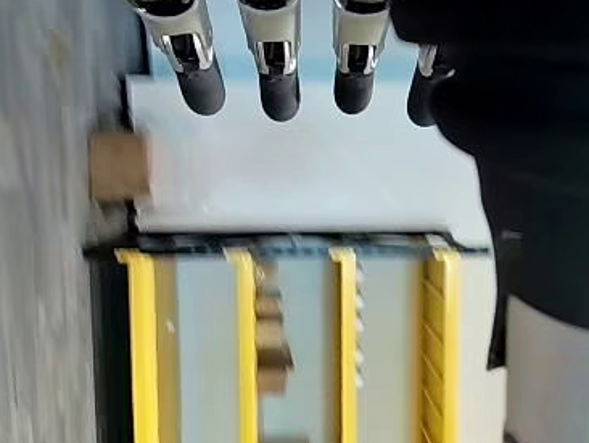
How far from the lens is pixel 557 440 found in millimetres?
94

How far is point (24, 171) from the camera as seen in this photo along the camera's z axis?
3.869ft

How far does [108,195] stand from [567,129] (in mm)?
1553

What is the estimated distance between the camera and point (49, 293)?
49.65 inches

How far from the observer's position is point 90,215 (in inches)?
59.00

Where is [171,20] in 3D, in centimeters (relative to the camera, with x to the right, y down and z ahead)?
(-3.5, -5.7, 14.7)

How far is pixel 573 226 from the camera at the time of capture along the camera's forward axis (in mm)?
74

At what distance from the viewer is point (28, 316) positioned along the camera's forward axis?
116.6cm

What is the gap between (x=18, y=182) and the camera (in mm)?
1155

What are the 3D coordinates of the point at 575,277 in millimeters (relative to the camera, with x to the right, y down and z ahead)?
(44, 9, 78)

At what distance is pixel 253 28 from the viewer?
166 mm

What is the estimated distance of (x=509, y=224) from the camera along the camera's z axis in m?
0.082

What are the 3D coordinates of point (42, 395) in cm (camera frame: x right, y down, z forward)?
(-60.6, 42.0, 121.6)

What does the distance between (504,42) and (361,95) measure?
0.524 ft
